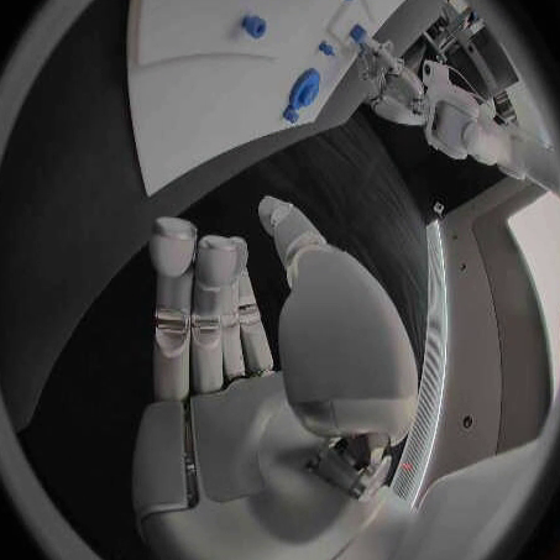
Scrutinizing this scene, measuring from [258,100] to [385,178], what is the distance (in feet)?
7.00

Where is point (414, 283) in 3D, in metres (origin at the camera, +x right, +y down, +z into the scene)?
(1.524, 0.036, 1.527)

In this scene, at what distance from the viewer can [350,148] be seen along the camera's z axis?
1345 mm

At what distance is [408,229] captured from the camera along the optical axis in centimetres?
172.3

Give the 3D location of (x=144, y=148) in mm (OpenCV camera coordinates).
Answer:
(-112, -88, 93)

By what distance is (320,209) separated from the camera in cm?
94.4

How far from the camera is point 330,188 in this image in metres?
1.04

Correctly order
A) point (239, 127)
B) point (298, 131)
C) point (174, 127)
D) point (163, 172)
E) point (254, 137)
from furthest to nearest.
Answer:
point (298, 131) → point (254, 137) → point (239, 127) → point (163, 172) → point (174, 127)

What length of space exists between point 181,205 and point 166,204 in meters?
0.03

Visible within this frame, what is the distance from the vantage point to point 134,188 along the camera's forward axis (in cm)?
11.7

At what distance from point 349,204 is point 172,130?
121.5 cm

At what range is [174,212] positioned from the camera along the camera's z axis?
20.6 cm

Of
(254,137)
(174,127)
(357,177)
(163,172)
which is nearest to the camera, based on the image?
(174,127)

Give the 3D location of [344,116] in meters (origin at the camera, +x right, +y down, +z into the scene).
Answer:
(0.259, -0.516, 0.511)

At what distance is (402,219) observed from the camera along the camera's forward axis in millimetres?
1662

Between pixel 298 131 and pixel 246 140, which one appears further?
pixel 298 131

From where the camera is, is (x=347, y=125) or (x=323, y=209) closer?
(x=323, y=209)

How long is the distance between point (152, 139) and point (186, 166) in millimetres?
59

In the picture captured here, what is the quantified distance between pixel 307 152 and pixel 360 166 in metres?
0.71

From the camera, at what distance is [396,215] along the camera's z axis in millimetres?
1570

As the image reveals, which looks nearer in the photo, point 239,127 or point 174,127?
point 174,127

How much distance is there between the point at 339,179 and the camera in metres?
1.12

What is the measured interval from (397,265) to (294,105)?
1.57 m
